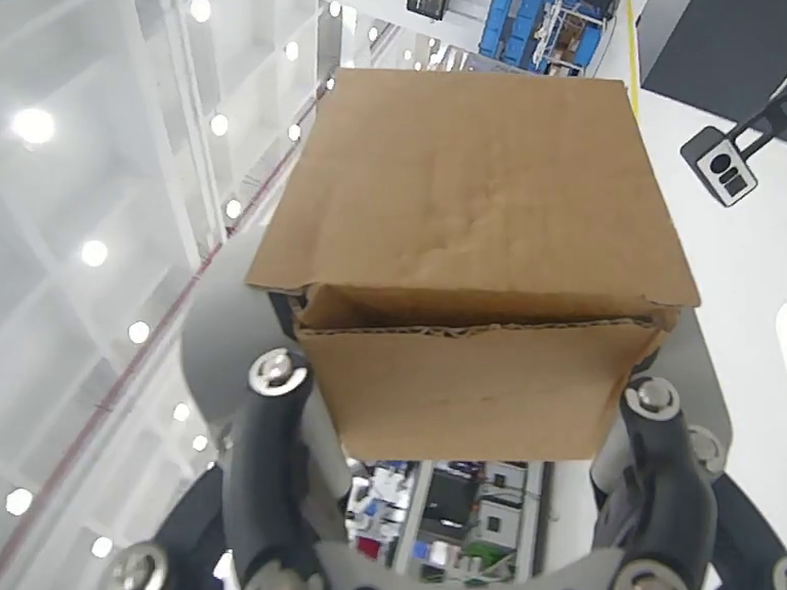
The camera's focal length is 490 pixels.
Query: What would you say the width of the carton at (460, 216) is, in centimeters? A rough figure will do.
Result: 9 centimeters
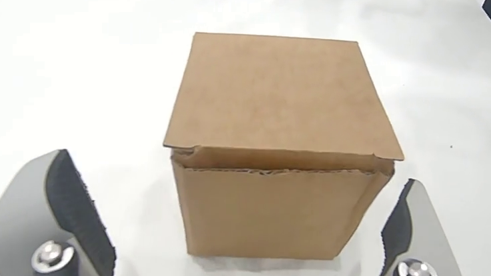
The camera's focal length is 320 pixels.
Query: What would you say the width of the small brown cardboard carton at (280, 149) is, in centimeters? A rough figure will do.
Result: 8 centimeters
